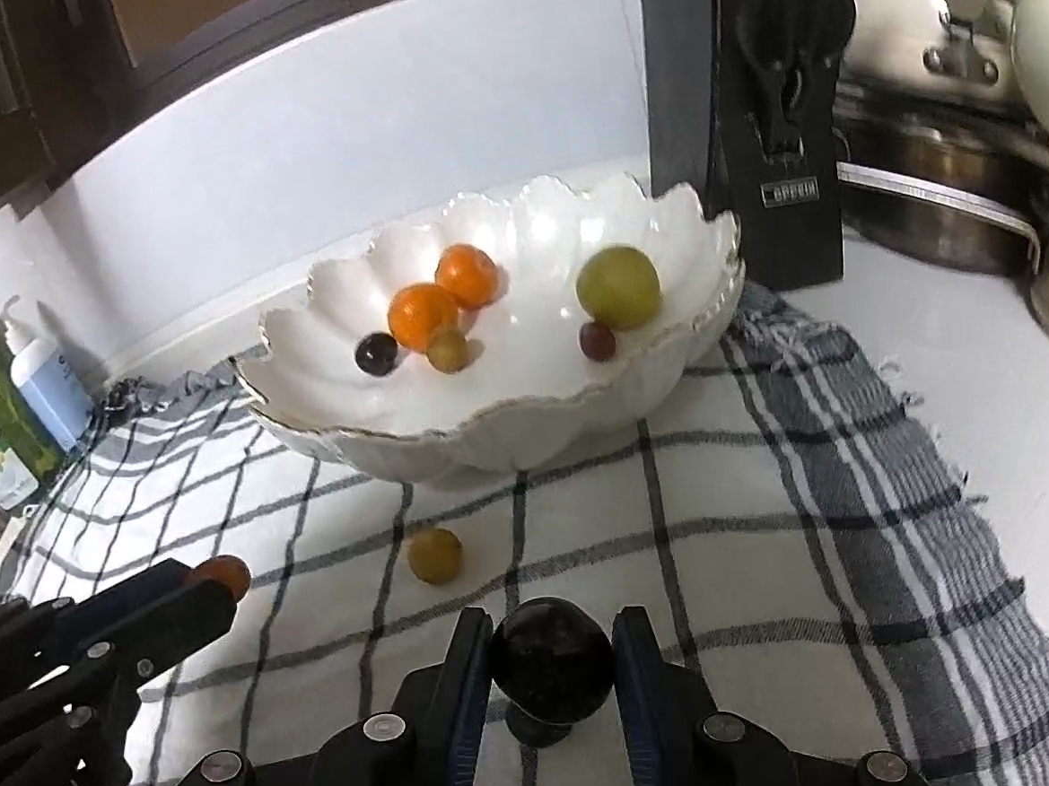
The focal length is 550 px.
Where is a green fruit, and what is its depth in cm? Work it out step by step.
Pixel: (616, 287)
Opposite edges: (590, 258), (651, 319)
Size in the image = √((651 − 590)² + (319 − 258)²) = 86 px
True size ≈ 4.8 cm
Depth = focal length × true size ÷ size in the image = 550 × 4.8 ÷ 86 = 30.7 cm
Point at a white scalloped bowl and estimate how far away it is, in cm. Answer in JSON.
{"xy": [471, 425], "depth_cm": 18.6}
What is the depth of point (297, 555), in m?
0.255
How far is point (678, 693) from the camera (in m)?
0.089
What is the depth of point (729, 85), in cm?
23.5
